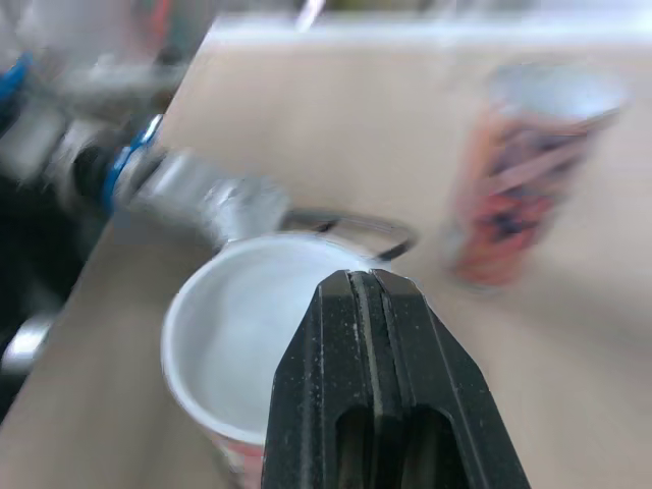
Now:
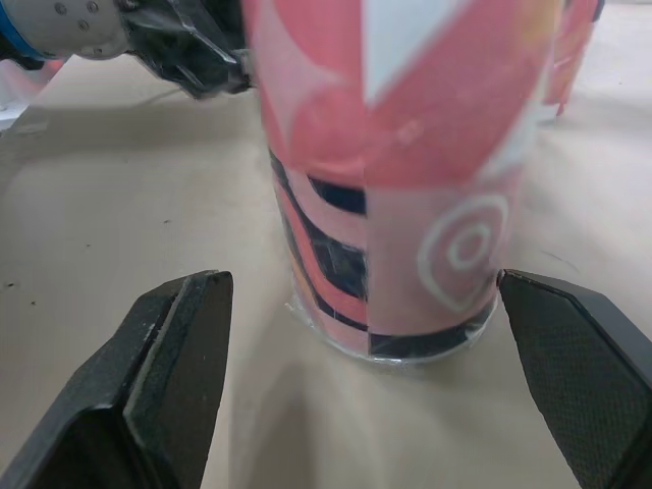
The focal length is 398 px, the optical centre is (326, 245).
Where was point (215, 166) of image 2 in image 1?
hidden
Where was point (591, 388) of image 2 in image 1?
out of view
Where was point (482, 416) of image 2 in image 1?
out of view
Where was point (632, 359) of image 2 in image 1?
on the gripper
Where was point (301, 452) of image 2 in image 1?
out of view
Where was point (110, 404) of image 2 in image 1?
on the gripper
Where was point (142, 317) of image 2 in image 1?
on the gripper
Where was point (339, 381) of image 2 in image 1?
out of view
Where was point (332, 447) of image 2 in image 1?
out of view
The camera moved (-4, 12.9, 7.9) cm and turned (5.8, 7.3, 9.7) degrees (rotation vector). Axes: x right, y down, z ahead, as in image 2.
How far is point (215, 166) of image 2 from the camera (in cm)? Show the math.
Match in image 1: hidden, so can't triangulate
Depth ≈ 20.4 cm
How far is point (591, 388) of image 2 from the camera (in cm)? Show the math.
Match in image 1: out of view, so can't triangulate
Depth ≈ 6.7 cm
